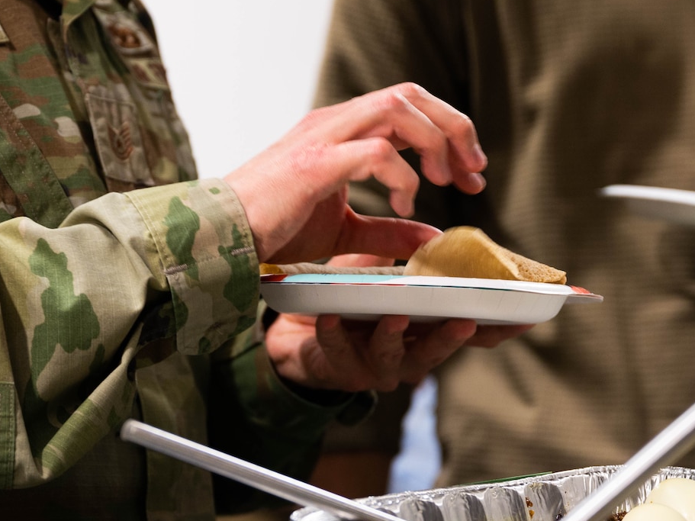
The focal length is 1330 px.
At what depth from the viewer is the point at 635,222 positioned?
6.10 feet

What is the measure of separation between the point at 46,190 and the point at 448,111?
1.24ft

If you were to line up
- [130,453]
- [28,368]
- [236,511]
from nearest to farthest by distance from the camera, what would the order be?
[28,368]
[130,453]
[236,511]

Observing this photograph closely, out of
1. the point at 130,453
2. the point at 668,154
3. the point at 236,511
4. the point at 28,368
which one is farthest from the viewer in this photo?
the point at 668,154

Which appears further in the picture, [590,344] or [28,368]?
[590,344]

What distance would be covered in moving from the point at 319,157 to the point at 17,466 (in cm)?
36

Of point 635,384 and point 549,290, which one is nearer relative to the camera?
point 549,290

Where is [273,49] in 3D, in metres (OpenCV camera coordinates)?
(-0.21, -0.59, 3.80)

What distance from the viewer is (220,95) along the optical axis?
150 inches

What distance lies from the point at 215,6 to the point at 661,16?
2.12 metres

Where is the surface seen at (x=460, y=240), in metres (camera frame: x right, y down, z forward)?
(0.10, -0.02, 1.19)

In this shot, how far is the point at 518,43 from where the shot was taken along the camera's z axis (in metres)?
1.91

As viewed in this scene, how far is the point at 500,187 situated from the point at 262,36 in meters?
1.99

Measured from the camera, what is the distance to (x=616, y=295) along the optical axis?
187 cm

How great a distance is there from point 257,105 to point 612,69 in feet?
6.66

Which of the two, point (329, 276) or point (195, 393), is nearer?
point (329, 276)

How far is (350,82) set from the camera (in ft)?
6.32

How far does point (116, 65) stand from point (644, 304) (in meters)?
0.82

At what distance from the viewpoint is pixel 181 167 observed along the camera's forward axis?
60.3 inches

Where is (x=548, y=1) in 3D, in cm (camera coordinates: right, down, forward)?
(28, -36, 190)

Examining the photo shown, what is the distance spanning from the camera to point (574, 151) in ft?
6.17

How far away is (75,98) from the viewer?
1.34 m

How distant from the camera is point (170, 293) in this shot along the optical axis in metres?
1.06
